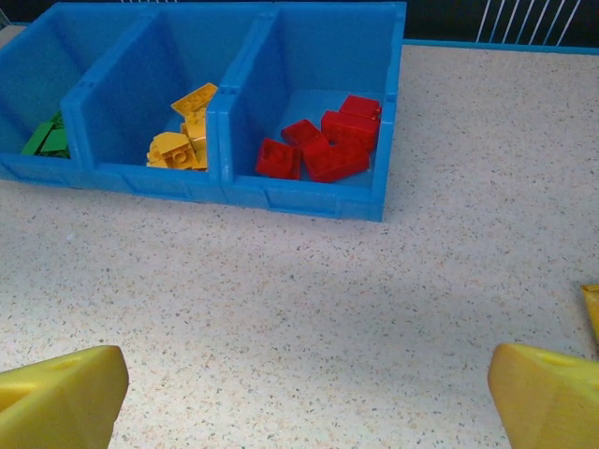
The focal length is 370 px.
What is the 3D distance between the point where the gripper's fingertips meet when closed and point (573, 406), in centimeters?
5.5

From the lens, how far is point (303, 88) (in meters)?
0.49

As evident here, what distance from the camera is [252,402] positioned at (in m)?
0.29

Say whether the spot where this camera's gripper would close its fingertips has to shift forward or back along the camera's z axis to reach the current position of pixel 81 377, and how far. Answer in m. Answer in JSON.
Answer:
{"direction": "back", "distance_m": 0.017}

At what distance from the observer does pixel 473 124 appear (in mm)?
438

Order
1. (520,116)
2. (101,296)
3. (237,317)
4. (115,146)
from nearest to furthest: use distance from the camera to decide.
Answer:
1. (237,317)
2. (101,296)
3. (115,146)
4. (520,116)

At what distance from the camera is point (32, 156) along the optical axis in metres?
0.39

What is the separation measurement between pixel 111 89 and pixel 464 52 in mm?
470

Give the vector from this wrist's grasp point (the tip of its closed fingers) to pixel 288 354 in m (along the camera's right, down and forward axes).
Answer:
(-0.012, 0.070, 0.212)

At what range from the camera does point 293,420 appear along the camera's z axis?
276 millimetres

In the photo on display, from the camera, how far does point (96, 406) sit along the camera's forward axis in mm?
81

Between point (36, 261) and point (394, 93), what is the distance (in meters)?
0.40

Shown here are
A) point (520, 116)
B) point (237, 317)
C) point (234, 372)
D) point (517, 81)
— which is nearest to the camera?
point (234, 372)

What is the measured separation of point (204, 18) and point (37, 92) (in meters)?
0.23

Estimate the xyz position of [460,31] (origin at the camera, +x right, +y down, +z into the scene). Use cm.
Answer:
(24.2, -29.9, 55.1)

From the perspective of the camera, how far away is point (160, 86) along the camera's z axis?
463 mm

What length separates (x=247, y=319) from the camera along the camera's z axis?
1.069ft

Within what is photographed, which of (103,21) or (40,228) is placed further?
(103,21)

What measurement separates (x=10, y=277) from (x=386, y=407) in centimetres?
38.8

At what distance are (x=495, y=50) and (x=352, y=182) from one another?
0.35m

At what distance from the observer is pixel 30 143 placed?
441mm

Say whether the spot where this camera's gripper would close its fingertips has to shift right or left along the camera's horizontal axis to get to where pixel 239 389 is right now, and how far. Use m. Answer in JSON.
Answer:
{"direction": "left", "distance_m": 0.051}

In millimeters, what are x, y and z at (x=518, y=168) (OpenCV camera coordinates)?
(236, -64, 394)

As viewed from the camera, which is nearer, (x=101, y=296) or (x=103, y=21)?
(x=101, y=296)

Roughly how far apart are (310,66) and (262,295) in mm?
299

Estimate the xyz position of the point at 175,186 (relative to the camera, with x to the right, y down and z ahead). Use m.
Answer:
(-0.124, -0.041, 0.362)
